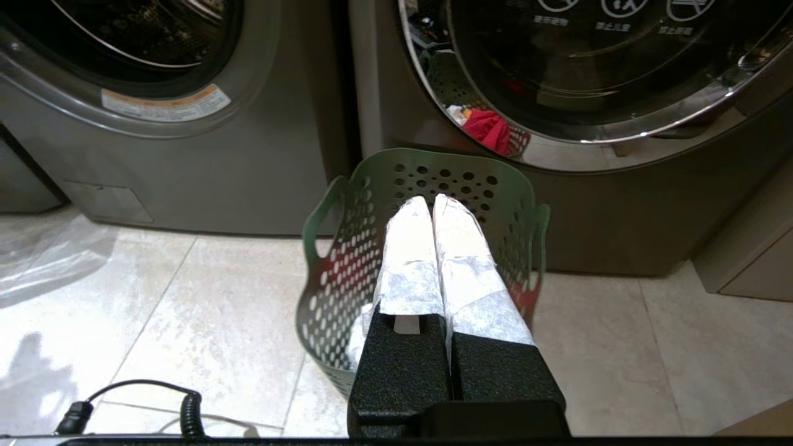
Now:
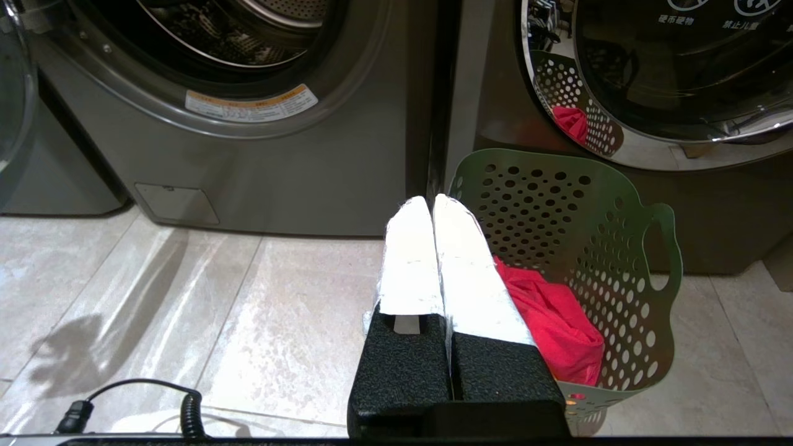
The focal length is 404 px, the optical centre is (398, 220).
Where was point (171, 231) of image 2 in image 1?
[108, 230]
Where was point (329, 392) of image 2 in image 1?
[241, 389]
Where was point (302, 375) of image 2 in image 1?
[216, 373]
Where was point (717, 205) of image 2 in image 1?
[629, 206]
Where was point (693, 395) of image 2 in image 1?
[604, 396]
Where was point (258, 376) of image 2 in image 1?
[173, 373]
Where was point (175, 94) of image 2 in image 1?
[90, 93]
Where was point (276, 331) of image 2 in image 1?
[198, 329]
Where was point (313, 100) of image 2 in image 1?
[226, 100]
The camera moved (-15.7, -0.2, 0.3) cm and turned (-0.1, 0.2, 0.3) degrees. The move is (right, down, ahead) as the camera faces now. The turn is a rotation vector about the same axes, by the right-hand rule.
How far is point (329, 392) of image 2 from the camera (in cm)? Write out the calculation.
In image 1: (241, 389)
Lens distortion: small
Without the rotation = (241, 389) rotated by (0.1, -0.2, -0.3) degrees = (240, 389)
Parallax in x = 240 - 329 = -89 px
Pixels from centre = 240 - 398 = -158 px
Depth = (focal length × move right - pixels from centre × move ahead) / parallax = (404 × (-15.7) - (-158) × 0.3) / (-89) = (-6342.8 - (-47.4)) / (-89) = -6295.4 / (-89) = 70.7 cm
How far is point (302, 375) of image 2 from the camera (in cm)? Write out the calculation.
In image 1: (216, 373)
Lens distortion: small
Without the rotation = (216, 373) rotated by (0.1, -0.2, -0.3) degrees = (215, 373)
Parallax in x = 215 - 302 = -87 px
Pixels from centre = 215 - 398 = -183 px
Depth = (focal length × move right - pixels from centre × move ahead) / parallax = (404 × (-15.7) - (-183) × 0.3) / (-87) = (-6342.8 - (-54.9)) / (-87) = -6287.9 / (-87) = 72.3 cm
